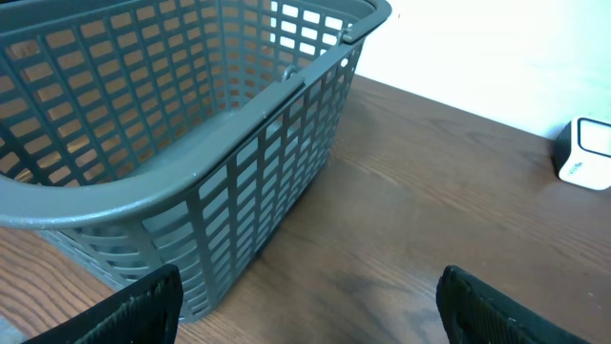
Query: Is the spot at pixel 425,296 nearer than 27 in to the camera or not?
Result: Yep.
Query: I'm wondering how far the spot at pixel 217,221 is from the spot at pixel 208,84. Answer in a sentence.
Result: I get 14.3 in.
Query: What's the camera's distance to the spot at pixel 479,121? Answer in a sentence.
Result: It's 28.4 in away.
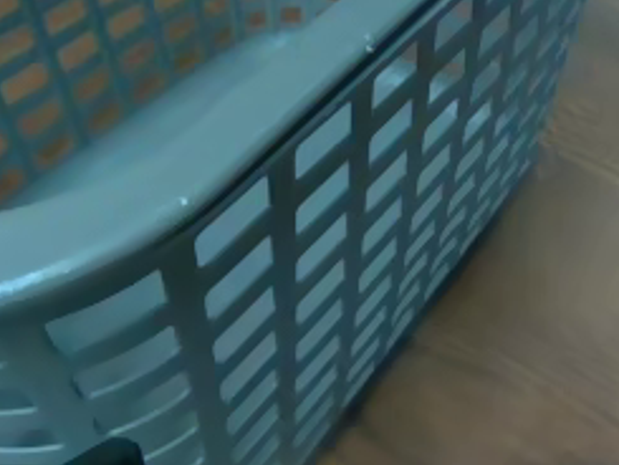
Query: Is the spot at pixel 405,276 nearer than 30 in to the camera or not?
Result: Yep.
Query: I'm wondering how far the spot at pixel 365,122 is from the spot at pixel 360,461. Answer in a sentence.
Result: I get 9.1 in.
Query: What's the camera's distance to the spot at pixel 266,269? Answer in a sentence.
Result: It's 9.4 in away.
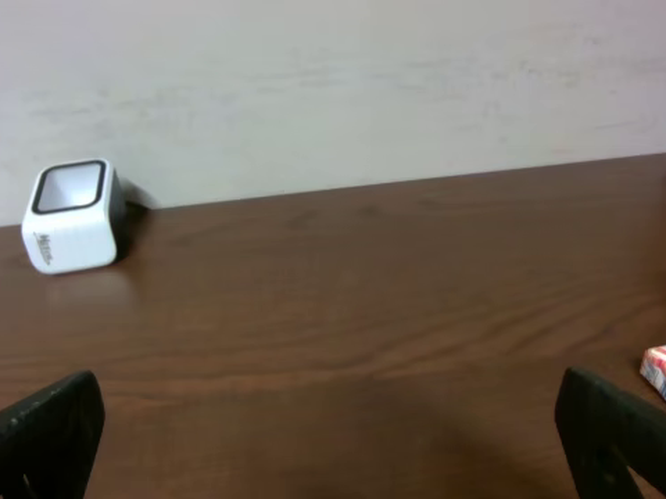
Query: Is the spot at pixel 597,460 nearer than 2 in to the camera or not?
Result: Nope.
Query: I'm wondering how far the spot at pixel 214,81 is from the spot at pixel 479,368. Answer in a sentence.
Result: I get 17.0 in.
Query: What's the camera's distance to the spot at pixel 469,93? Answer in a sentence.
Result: It's 22.6 in away.
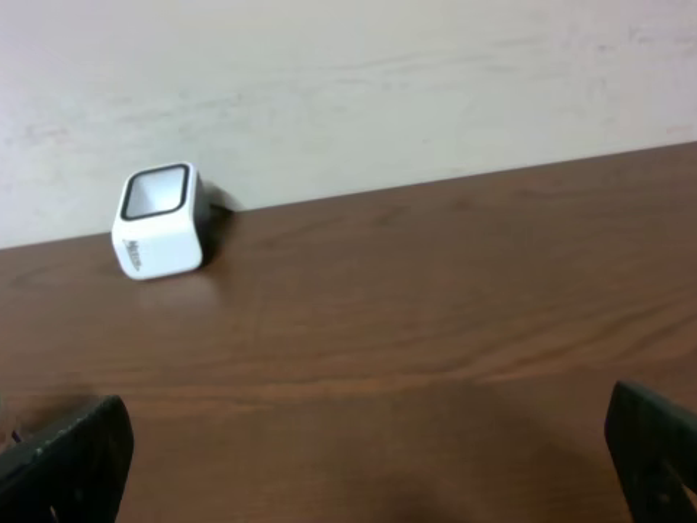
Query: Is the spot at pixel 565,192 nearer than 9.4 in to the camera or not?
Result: Nope.
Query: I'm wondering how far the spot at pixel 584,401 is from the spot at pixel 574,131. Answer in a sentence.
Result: I get 15.4 in.
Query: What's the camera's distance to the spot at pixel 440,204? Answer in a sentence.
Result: It's 21.1 in away.
